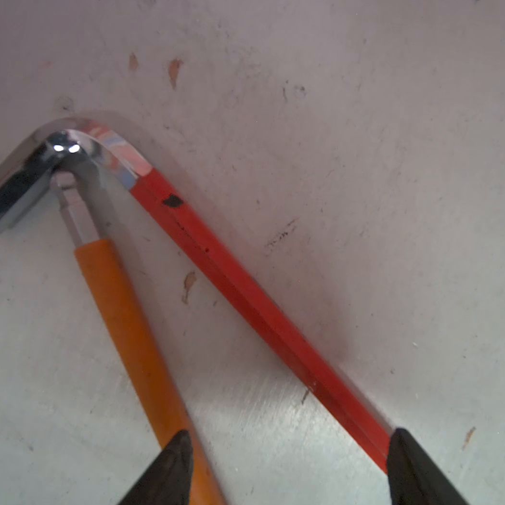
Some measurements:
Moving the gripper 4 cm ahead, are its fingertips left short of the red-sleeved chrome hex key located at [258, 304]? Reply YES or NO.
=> NO
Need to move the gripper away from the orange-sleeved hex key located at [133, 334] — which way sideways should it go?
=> Right
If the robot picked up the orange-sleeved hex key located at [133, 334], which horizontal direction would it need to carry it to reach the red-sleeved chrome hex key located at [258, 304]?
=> Right
